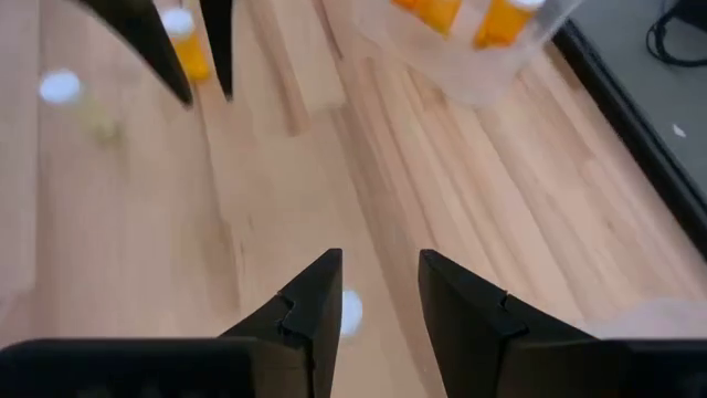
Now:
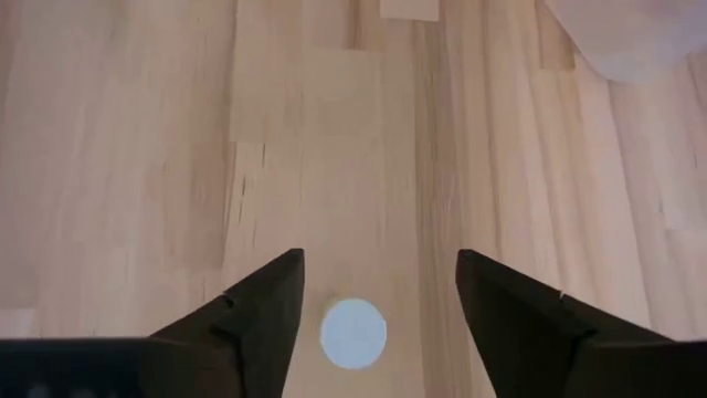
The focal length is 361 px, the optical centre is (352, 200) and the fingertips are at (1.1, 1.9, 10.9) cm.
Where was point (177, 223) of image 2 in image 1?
[199, 287]
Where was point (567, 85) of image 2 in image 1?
[446, 119]
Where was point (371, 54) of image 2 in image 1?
[307, 136]
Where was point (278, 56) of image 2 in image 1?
[242, 154]
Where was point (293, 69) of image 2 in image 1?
[255, 160]
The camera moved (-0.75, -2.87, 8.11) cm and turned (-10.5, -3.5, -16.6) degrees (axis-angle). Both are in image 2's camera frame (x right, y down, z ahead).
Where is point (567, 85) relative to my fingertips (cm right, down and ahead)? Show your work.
In image 1: (446, 119)
Lens distortion: small
Corrected for the turn = (446, 119) rotated by (10.5, 3.5, 16.6) degrees = (506, 81)
Parallax in x = 506 − 567 = -61 px
Pixels from centre = 506 − 352 = 154 px
Depth = (focal length × move right − pixels from centre × move ahead) ÷ parallax = (361 × (-0.75) − 154 × 8.11) ÷ (-61) = (-270.75 − 1248.94) ÷ (-61) = -1519.69 ÷ (-61) = 24.9 cm
Right of the camera ≈ 15.0 cm
Down from the camera ≈ -8.0 cm
From the fingertips = (right, down, depth) − fingertips = (15.0, -8.0, 24.9) − (1.1, 1.9, 10.9) = (13.9, -9.9, 14.0) cm
Would the fingertips close on that exact spot? no
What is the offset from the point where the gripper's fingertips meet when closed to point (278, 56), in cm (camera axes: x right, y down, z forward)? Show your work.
In image 1: (242, 154)
Lens distortion: small
Corrected for the turn = (242, 154) rotated by (10.5, 3.5, 16.6) degrees = (289, 59)
Parallax in x = 289 − 278 = 11 px
Pixels from centre = 289 − 352 = -63 px
Depth = (focal length × move right − pixels from centre × move ahead) ÷ parallax = (361 × (-0.75) − (-63) × 8.11) ÷ 11 = (-270.75 − (-510.93)) ÷ 11 = 240.18 ÷ 11 = 21.8 cm
Right of the camera = (x − centre x) × depth ÷ focal length = (278 − 352) × 21.8 ÷ 361 = -4.5 cm
Down from the camera = (y − centre y) × depth ÷ focal length = (56 − 200) × 21.8 ÷ 361 = -8.7 cm
From the fingertips = (right, down, depth) − fingertips = (-4.5, -8.7, 21.8) − (1.1, 1.9, 10.9) = (-5.6, -10.6, 10.9) cm
Would the fingertips close on that exact spot? no
